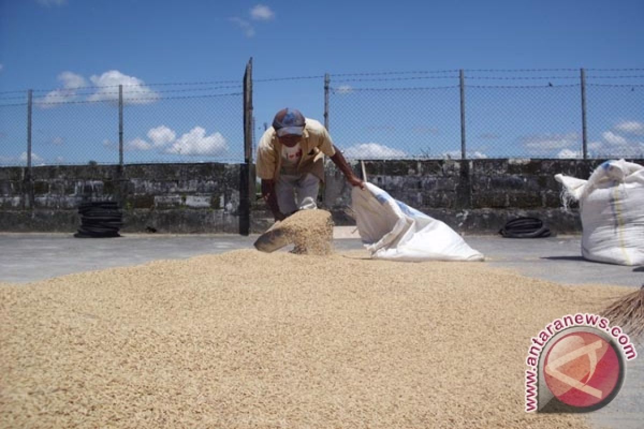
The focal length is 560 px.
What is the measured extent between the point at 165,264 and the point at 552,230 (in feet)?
23.4

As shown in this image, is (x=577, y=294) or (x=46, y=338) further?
(x=577, y=294)

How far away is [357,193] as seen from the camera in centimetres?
479

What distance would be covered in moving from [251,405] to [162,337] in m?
0.49

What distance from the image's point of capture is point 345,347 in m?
2.02

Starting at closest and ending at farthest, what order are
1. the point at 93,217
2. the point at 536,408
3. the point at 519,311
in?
1. the point at 536,408
2. the point at 519,311
3. the point at 93,217

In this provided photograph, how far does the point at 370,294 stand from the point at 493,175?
6578mm

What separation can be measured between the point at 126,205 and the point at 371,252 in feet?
19.1

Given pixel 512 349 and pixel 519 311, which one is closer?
pixel 512 349

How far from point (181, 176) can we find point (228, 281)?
674cm

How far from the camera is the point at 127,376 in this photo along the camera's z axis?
1.57 m

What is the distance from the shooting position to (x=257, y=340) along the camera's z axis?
1971mm

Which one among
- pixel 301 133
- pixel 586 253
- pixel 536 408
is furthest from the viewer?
pixel 586 253

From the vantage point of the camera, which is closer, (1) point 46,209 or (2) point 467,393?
(2) point 467,393

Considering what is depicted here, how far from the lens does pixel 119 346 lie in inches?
68.2

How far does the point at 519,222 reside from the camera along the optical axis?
828 cm

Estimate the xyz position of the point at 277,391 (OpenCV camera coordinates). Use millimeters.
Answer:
(-128, 512, 1629)

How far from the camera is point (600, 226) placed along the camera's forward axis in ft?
16.0

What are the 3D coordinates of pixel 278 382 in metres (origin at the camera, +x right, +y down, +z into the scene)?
(-0.13, 0.50, 1.69)

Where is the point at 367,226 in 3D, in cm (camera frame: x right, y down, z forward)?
(39, 10, 488)

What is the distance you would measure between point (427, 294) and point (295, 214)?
60.5 inches

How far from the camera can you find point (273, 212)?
4492mm

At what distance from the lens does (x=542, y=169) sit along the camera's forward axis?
8.73 m
